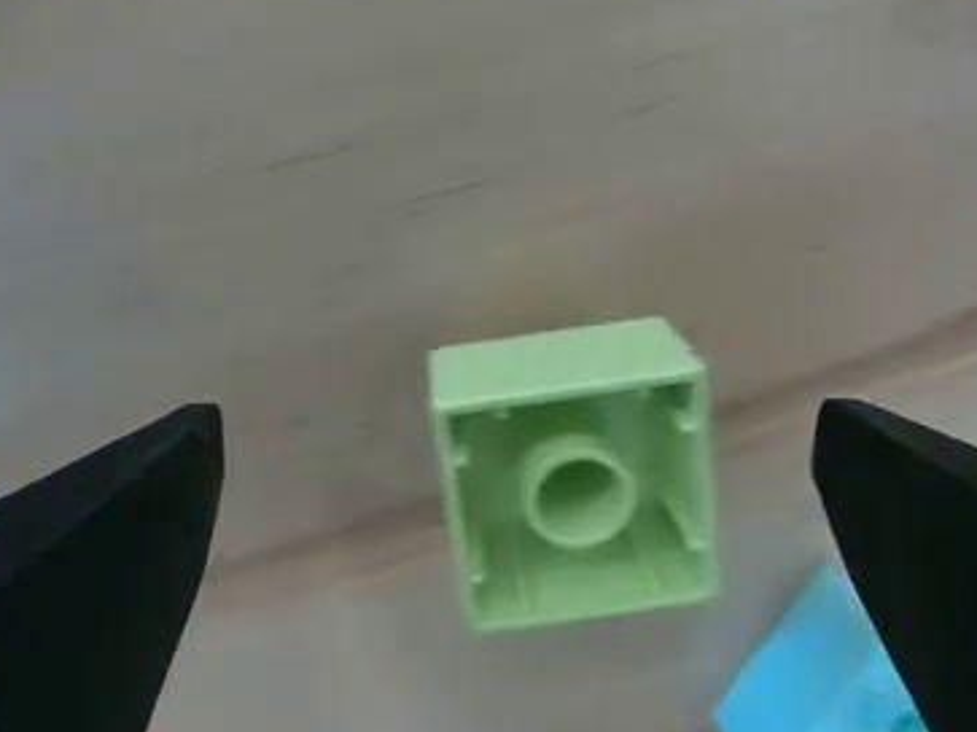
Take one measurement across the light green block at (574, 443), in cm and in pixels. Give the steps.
True size ~ 3.5 cm
Edges: (559, 333), (599, 615)
Apparent size = sqrt((599 - 559)**2 + (615 - 333)**2) = 285 px
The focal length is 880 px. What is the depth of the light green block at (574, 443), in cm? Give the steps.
Distance = focal length * true size / apparent size = 880 * 3.5 / 285 = 10.8 cm
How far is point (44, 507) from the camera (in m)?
0.075
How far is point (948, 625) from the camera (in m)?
0.082
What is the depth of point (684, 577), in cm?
10.7
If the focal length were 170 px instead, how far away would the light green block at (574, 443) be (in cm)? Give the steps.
Distance = focal length * true size / apparent size = 170 * 3.5 / 285 = 2.1 cm
